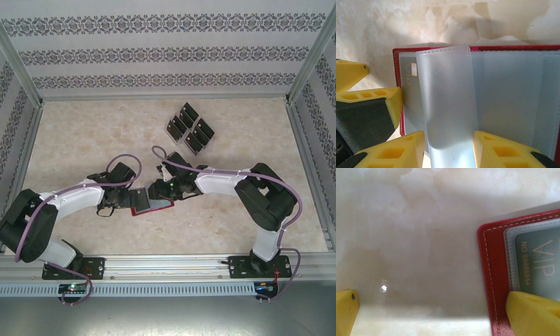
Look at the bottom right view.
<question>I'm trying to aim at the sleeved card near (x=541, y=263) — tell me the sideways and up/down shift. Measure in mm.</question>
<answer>62 to the right, 20 up</answer>
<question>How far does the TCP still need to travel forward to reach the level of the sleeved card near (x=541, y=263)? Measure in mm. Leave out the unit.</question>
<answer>7</answer>
